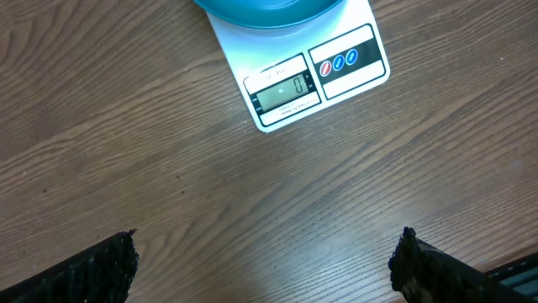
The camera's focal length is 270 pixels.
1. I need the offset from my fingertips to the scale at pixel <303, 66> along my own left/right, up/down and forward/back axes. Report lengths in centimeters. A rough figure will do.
4 cm to the right / 3 cm up / 22 cm forward
